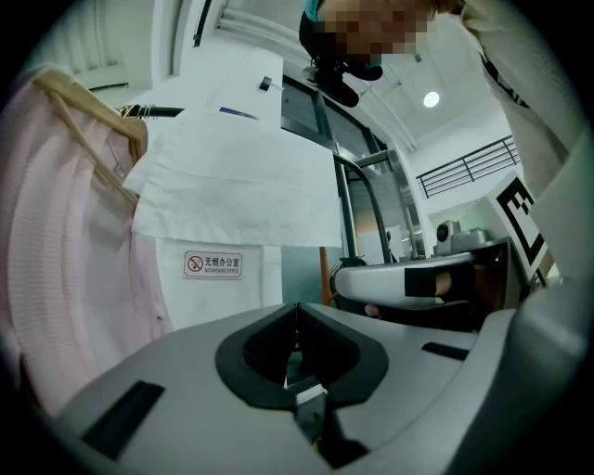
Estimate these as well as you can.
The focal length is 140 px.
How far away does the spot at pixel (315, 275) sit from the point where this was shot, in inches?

46.9

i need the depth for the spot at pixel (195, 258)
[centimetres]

52.7

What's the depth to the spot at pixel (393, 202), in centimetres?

213.7

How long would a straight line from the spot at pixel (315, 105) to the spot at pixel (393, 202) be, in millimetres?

2313

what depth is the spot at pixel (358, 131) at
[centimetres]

264.9

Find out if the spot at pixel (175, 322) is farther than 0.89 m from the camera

no

